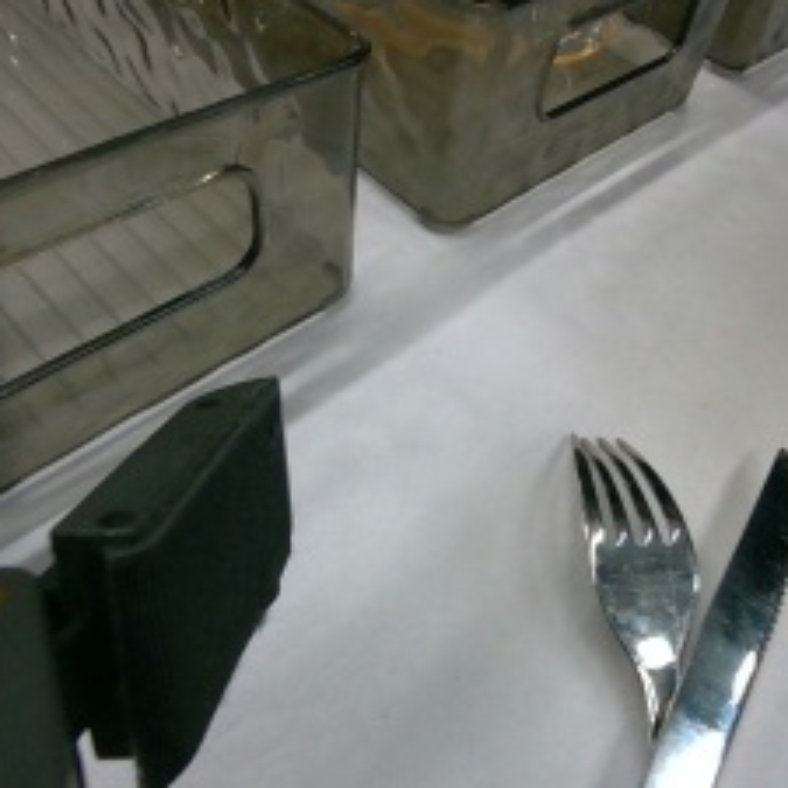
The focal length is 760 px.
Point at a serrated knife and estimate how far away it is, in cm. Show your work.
Pixel: (730, 614)
Edge pixels: (706, 615), (768, 638)
Span in pixels = √((768 − 706)² + (638 − 615)²) = 66 px
Real span ≈ 1.5 cm
Depth = focal length × real span ÷ span in pixels = 760 × 1.5 ÷ 66 = 17.3 cm
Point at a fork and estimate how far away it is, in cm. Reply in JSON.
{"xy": [632, 562], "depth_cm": 16.7}
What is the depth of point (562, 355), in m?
0.224
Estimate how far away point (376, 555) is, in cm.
17.6
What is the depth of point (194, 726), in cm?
7.0
